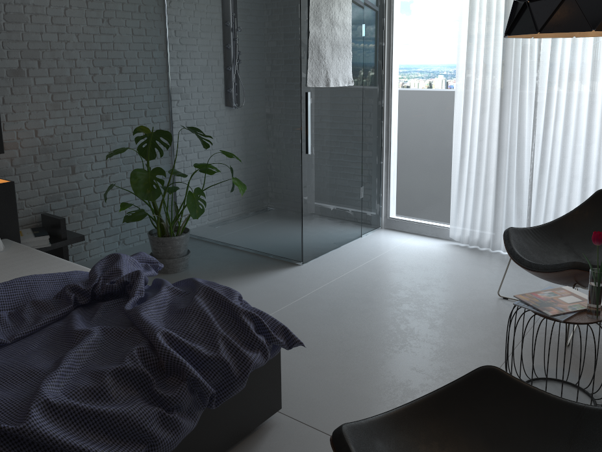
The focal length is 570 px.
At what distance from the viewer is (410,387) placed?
8.96 ft

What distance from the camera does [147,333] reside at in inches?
75.2

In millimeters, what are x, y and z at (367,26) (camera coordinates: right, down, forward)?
(542, -1603, 4522)

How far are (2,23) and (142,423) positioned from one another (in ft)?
9.99

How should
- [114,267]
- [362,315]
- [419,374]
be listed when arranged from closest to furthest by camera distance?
[114,267]
[419,374]
[362,315]

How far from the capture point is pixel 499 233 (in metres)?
4.53

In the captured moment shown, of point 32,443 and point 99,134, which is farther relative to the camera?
point 99,134

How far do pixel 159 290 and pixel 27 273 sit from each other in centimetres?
113

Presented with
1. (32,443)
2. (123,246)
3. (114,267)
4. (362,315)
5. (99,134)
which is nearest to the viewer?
(32,443)

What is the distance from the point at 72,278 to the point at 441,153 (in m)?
3.23

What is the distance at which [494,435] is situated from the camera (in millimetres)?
1872

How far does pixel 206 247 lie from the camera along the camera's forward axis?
473 centimetres

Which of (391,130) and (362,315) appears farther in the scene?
(391,130)

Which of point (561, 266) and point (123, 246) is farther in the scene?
point (123, 246)

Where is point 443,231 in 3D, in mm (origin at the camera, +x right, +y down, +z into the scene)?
(1196, 40, 4871)

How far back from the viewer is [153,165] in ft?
15.7

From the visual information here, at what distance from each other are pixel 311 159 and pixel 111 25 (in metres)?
1.84

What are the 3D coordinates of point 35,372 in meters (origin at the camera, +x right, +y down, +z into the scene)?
(-0.83, 0.45, 1.82)

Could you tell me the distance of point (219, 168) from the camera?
4614mm

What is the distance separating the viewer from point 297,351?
3063 mm

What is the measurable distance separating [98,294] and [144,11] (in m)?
2.92

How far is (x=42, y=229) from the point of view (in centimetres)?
394

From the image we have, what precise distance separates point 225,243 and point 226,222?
0.19m
